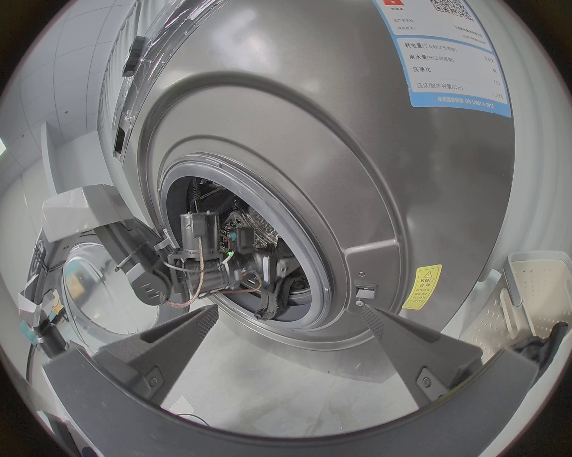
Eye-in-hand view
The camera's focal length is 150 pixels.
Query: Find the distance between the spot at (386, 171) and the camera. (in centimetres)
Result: The spot at (386, 171) sits about 7 cm away.
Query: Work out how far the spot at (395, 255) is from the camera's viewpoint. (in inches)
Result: Roughly 4 in.
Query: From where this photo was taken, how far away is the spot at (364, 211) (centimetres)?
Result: Maybe 9 cm.
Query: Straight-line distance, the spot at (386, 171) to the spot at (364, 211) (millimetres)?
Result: approx 29 mm
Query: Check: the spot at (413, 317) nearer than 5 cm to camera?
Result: No
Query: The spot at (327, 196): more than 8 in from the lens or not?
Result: No
